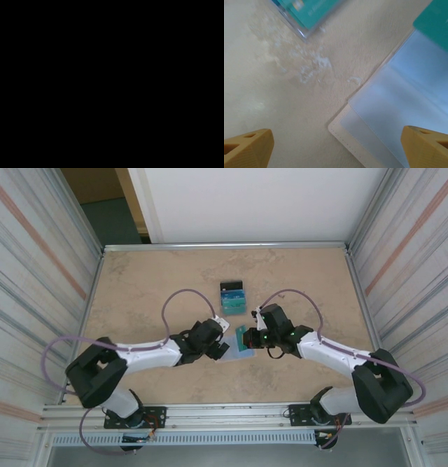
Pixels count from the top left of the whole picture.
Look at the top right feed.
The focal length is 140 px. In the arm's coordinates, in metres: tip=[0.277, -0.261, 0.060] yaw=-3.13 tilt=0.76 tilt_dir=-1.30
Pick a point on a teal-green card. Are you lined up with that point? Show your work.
Teal-green card: pixel (434, 21)
Going straight down, the gripper lands at: (345, 129)
Error right in the picture ≈ 0.061 m
Error up in the picture ≈ 0.059 m
Picture right, in the arm's axes = (cos(yaw), sin(yaw)) = (cos(-3.13), sin(-3.13)) = (-1.000, -0.012)
Picture up, in the arm's axes = (-sin(yaw), cos(yaw)) = (0.012, -1.000)
Move = error right × picture right + error up × picture up = 0.061 × (-1.000, -0.012) + 0.059 × (0.012, -1.000) = (-0.060, -0.060) m
New position = tip + move = (0.277, -0.261) + (-0.060, -0.060) = (0.217, -0.321) m
Distance to move = √((-0.060)² + (-0.060)²) = 0.085 m
Lined up (within 0.02 m)? 0.085 ≥ 0.02, so no
